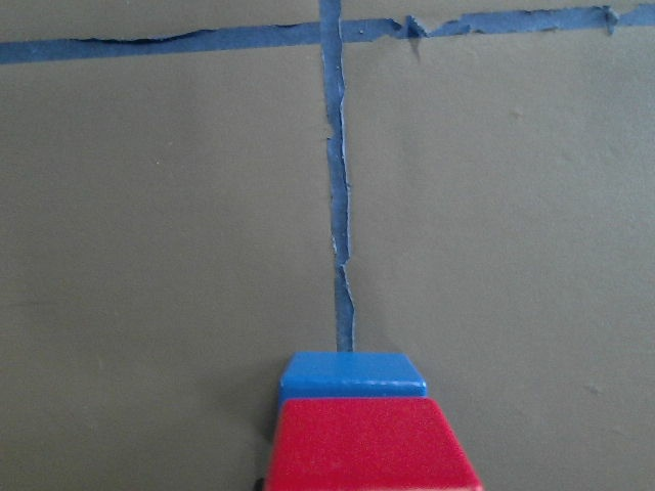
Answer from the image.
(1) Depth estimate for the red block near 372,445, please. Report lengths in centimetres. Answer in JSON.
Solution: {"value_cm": 12.6}
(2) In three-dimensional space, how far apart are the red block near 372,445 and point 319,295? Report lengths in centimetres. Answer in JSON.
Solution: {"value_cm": 9.3}
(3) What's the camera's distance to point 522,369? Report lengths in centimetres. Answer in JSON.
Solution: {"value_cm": 21.1}
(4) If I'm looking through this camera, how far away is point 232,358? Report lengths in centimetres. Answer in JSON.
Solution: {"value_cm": 21.2}
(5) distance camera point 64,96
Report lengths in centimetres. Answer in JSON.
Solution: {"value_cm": 21.4}
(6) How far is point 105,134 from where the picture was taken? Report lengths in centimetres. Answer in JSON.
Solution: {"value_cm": 21.4}
